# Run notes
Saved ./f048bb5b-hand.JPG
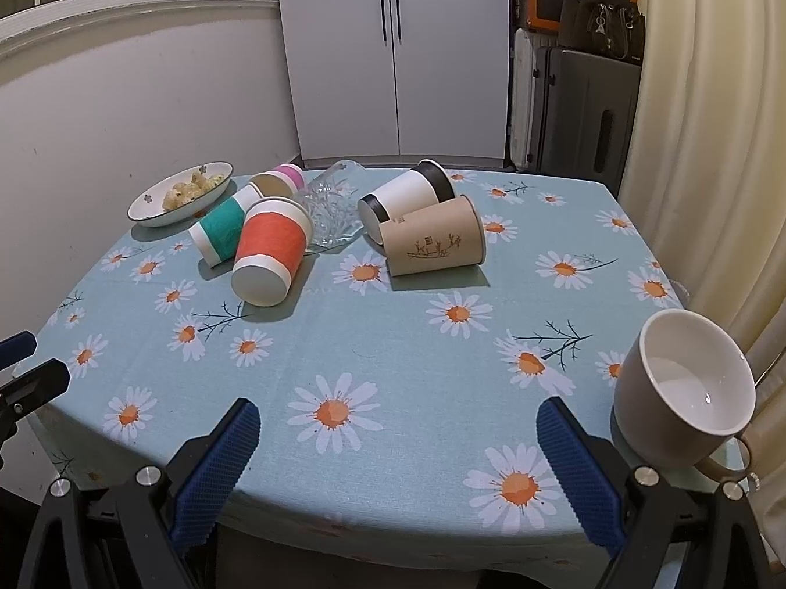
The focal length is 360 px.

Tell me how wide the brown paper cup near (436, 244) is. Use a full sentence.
The true width of the brown paper cup near (436, 244) is 5.7 centimeters.
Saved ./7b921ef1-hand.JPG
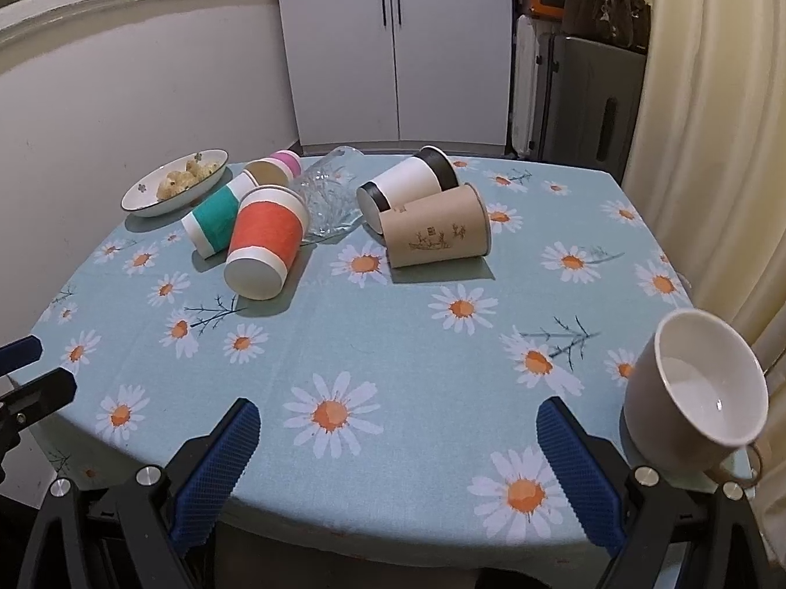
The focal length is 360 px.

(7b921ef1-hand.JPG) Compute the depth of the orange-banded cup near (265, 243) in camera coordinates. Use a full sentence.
Seen from the camera, the orange-banded cup near (265, 243) lies at a depth of 27.8 centimeters.
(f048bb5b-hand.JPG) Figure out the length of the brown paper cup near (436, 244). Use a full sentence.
The longest side of the brown paper cup near (436, 244) is approximately 8.8 centimeters.
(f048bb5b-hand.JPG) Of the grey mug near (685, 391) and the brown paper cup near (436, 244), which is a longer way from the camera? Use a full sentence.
Depth comparison of the grey mug near (685, 391) and the brown paper cup near (436, 244): the farther is the brown paper cup.
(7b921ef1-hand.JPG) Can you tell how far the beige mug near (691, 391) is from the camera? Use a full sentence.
Measured from the camera, the beige mug near (691, 391) is 19.0 centimeters away.
